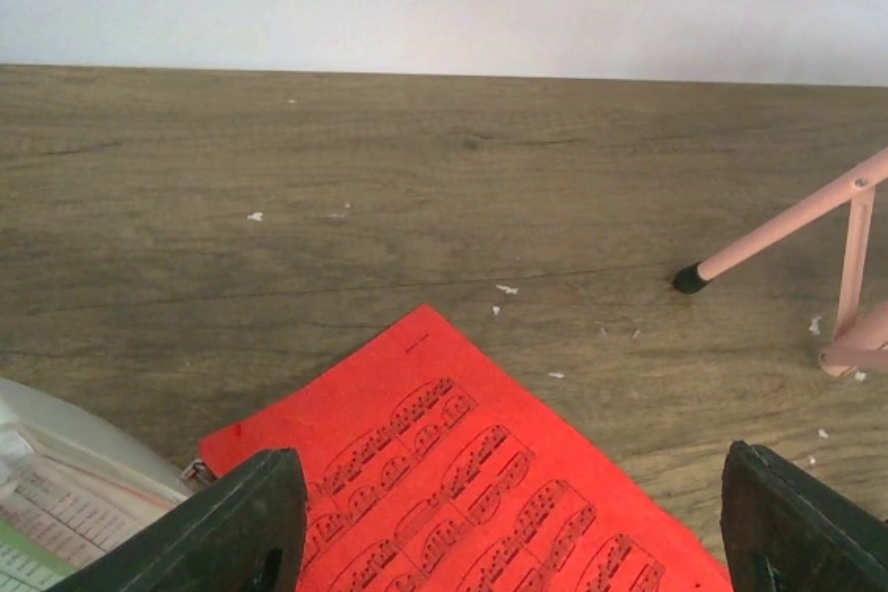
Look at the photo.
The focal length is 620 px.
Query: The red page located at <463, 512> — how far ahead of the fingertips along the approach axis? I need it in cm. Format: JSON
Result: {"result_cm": 17.6}
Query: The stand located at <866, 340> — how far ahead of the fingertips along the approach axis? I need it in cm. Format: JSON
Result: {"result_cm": 26.2}
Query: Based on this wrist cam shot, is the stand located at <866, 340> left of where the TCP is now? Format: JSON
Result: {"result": false}
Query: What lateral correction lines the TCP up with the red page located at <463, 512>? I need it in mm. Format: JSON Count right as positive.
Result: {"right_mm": -26}
